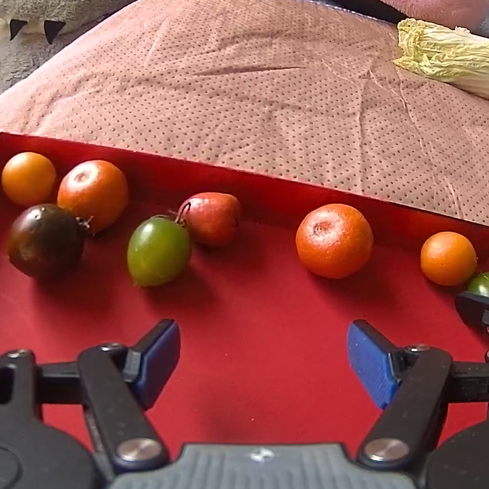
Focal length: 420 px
Set the gripper width for the red fruit at (211, 216): how wide is it, in centimetres? Round it. Reply in plain English. Somewhere near 3 cm.
Could you tell me how far apart the reddish fruit at (94, 187) and the red fruit at (211, 216) really are, in centimetres? Round it. Reply in plain English. That's roughly 6 cm.
Looking at this photo, what's the depth of the reddish fruit at (94, 187), in centimetres? Round it. Reply in plain English. 20 cm or so.
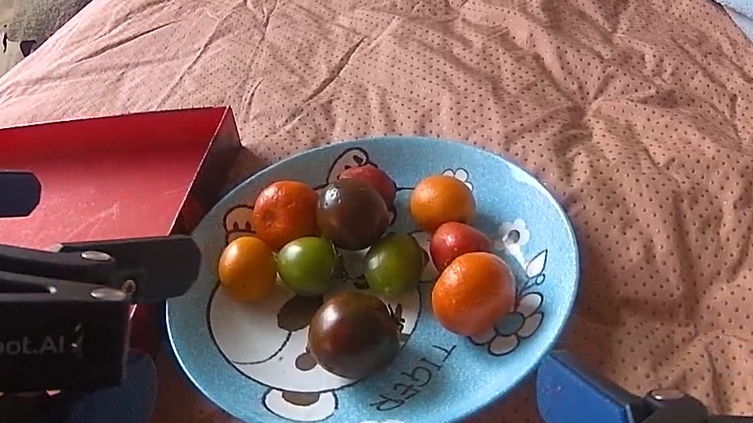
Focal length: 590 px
Set the gripper width for the orange at (474, 291): how wide is it, in centimetres? Round it. Reply in plain English. Somewhere near 4 cm.
Could you tell me how far apart the orange at (474, 291) and the pink dotted bedspread at (737, 270) really are, in centimetres? Round it. Reply in plain English. That's roughly 15 cm.
Looking at this photo, what's the depth of the blue bowl, in centimetres? Round it. Reply in plain English. 28 cm or so.
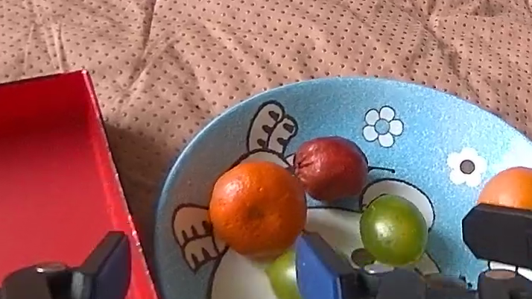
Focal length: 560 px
Set the gripper width for the orange fruit at (260, 204): how wide is it, in centimetres? Round it. Reply in plain English. Somewhere near 4 cm.
Could you tell me how far apart the orange fruit at (260, 204) and the blue patterned plate at (434, 147) really are, in centimetres? Round it. Reply in plain English. That's roughly 12 cm.
Looking at this photo, what's the depth of the orange fruit at (260, 204), in centimetres? Round it. Reply in plain English. 22 cm or so.
